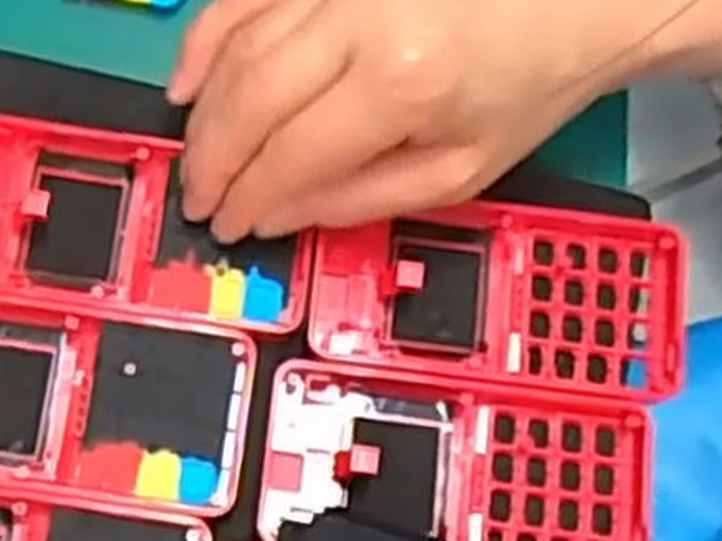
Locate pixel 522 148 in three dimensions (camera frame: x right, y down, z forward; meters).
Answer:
(0.048, -0.037, 0.388)

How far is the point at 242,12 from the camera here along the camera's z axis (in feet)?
1.275

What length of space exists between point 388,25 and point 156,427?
14.0 centimetres

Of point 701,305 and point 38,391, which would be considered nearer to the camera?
point 38,391

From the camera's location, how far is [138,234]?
0.416 m

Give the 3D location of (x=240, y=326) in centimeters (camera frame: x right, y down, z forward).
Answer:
(-3.9, 1.8, 39.5)

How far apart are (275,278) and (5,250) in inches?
3.66

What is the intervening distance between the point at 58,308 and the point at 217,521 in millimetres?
87

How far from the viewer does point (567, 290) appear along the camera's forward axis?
1.394ft

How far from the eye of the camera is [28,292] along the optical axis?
39.1cm

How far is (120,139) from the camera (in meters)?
0.415

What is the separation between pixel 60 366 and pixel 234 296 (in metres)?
0.062

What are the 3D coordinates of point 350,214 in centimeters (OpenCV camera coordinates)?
(-0.4, -1.7, 38.9)

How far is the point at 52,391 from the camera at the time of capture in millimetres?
389

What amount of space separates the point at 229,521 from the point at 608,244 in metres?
0.162

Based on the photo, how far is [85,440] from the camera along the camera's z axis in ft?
1.235

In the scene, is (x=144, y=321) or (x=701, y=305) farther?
(x=701, y=305)

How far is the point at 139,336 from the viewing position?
39.2cm

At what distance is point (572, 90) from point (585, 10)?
0.024 meters

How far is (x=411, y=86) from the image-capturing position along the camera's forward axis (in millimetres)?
351
